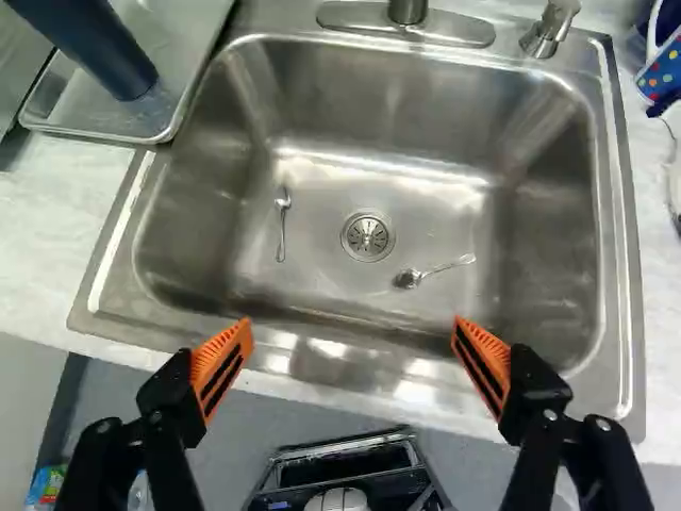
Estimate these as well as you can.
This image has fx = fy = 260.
What's the minimum gripper opening that fits around the drain? I need it in meters. Round it. Digits only. 0.11
How much distance separates the camera from the drain? I need it in meters. Round it. Digits only. 0.51
Depth to the faucet at [547, 32], please. I need it in meters. Round it. Digits only. 0.33
